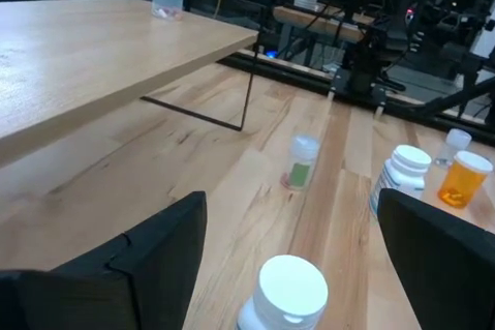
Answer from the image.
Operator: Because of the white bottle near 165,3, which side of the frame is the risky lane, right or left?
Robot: left
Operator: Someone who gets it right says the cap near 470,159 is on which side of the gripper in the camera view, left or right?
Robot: right
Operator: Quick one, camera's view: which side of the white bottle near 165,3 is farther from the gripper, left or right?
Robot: left
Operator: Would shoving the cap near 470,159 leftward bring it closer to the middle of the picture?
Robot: yes
